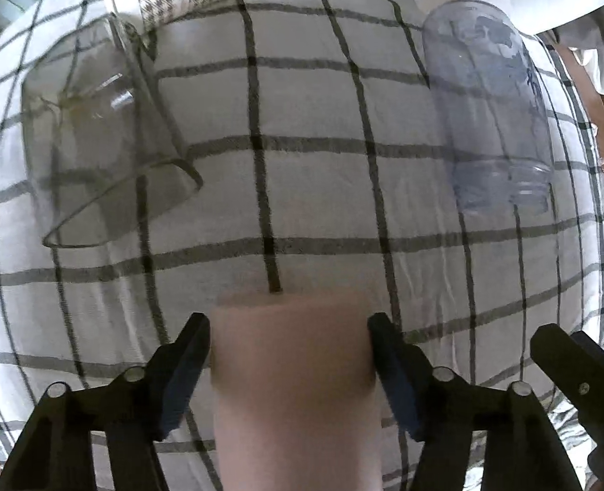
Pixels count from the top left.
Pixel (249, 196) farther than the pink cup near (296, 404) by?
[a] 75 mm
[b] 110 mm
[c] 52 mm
c
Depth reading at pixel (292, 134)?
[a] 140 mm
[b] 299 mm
a
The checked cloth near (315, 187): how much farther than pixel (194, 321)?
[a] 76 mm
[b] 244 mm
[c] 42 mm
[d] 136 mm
c
